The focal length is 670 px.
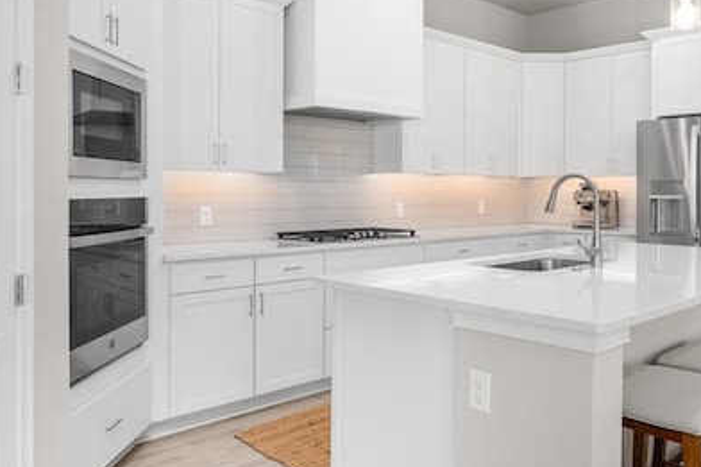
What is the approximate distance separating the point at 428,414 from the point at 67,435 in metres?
1.22

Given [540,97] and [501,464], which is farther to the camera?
[540,97]

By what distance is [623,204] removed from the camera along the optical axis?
227 inches

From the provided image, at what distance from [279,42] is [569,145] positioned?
2.96m

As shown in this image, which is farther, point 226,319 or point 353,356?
point 226,319

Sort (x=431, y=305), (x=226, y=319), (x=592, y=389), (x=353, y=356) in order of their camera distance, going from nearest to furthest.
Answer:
(x=592, y=389) → (x=431, y=305) → (x=353, y=356) → (x=226, y=319)

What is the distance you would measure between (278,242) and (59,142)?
205 centimetres

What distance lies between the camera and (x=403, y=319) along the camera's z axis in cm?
225

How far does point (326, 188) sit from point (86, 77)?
7.49 ft

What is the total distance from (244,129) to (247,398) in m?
1.50

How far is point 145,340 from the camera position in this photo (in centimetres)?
322

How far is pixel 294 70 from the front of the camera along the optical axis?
408 centimetres

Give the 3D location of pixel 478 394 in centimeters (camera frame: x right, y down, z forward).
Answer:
(38, 48, 200)

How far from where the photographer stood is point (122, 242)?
2923 mm

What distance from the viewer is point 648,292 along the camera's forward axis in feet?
6.86

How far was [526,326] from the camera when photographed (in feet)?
6.11

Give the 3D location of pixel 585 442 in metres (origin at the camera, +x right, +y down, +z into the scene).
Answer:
(0.61, 0.54, 1.75)

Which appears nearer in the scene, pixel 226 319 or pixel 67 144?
pixel 67 144

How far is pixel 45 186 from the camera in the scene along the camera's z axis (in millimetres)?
2151

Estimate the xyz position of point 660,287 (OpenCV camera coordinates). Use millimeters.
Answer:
(1032, 178, 2195)

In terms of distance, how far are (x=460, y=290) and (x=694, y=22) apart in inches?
65.2

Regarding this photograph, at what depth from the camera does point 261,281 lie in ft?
12.1

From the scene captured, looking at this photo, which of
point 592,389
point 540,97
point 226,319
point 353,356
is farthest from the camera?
point 540,97
